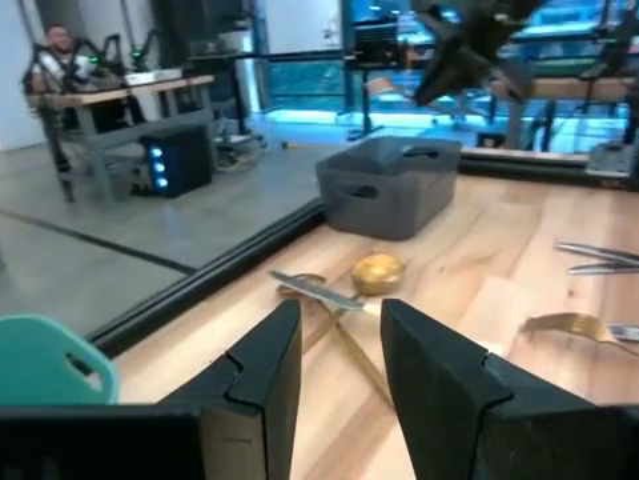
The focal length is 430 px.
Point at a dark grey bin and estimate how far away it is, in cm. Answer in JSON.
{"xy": [386, 180], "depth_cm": 51.2}
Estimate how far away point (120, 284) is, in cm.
220.7
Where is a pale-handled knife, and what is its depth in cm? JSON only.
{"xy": [635, 334], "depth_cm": 33.0}
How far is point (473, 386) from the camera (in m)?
0.063
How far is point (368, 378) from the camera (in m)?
0.318
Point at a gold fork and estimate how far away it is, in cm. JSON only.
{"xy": [577, 324], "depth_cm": 32.7}
